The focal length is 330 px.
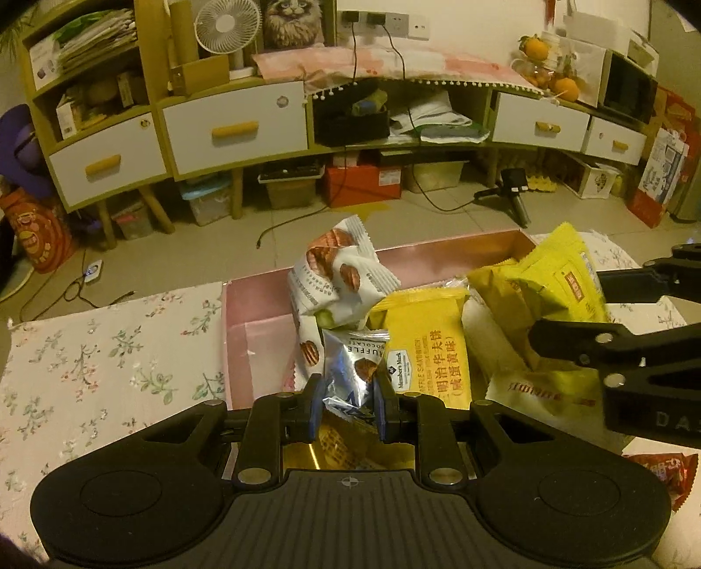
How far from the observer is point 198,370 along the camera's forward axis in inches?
8.63

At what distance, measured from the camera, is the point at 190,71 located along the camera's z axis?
22.27 inches

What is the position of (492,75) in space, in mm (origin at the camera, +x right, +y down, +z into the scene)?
(421, -683, 740)

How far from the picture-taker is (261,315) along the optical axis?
24.1 cm

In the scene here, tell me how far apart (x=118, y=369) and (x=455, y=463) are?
0.858 ft

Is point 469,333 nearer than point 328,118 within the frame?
Yes

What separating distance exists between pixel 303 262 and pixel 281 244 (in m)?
0.718

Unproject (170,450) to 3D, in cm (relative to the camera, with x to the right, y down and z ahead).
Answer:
(-4.3, 3.5, 6.3)

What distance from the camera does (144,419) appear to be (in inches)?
7.41

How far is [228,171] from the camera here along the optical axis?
853mm

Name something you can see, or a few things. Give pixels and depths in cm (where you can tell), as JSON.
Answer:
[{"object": "silver packet", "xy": [351, 372], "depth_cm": 14.8}, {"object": "pink box", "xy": [246, 333]}]

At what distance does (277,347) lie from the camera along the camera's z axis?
0.756ft

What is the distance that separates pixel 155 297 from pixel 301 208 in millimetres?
755

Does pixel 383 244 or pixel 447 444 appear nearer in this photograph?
pixel 447 444

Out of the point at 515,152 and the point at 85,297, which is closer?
the point at 85,297

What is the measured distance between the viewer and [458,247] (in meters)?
0.255

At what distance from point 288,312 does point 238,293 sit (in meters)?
0.043

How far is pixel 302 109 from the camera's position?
718mm
